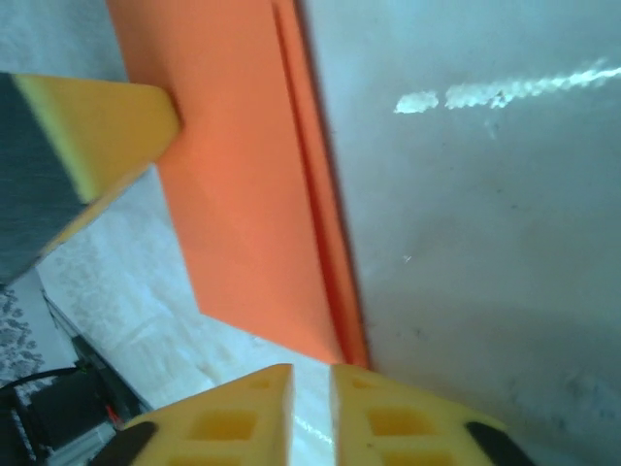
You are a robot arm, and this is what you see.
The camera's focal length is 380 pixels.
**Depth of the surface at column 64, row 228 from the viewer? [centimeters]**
10 cm

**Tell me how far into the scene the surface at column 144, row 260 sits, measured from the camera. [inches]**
8 in

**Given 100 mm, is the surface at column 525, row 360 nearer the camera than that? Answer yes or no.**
yes

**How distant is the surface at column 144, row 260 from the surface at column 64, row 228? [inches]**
4 in

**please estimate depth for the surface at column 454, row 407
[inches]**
3 in

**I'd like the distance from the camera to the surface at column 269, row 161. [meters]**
0.10 m

